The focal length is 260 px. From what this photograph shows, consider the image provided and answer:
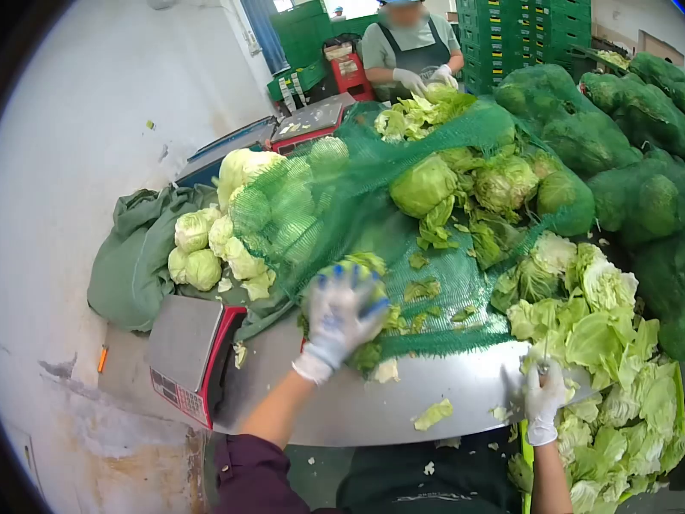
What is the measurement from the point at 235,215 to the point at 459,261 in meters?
0.539

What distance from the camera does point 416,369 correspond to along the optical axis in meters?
0.462

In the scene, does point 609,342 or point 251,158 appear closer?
point 609,342

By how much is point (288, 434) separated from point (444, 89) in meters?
1.148

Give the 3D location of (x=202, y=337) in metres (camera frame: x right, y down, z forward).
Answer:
(-0.333, 0.181, 0.534)

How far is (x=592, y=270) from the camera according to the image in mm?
368

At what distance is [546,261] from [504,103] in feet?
2.578

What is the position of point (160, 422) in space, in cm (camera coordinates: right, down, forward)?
(-119.1, 98.7, 110.3)

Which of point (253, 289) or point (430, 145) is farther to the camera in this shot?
point (253, 289)

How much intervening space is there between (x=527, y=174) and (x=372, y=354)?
1.777 ft

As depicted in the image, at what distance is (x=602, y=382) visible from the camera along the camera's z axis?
0.896ft

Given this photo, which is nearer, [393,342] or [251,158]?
[393,342]

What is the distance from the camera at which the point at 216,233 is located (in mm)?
716

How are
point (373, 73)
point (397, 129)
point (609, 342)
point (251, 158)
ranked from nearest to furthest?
point (609, 342) < point (251, 158) < point (397, 129) < point (373, 73)

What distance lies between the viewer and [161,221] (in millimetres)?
815

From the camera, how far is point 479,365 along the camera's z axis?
0.429 m

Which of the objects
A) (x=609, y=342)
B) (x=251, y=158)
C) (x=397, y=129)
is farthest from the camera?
(x=397, y=129)

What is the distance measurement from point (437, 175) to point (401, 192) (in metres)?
0.094

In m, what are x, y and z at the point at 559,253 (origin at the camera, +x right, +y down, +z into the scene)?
(0.503, -0.015, 0.462)

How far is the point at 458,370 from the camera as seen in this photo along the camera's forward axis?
0.437 metres

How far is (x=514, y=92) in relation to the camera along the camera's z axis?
2.408 ft

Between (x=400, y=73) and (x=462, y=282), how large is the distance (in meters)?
0.921

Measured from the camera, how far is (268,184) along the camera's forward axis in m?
0.674
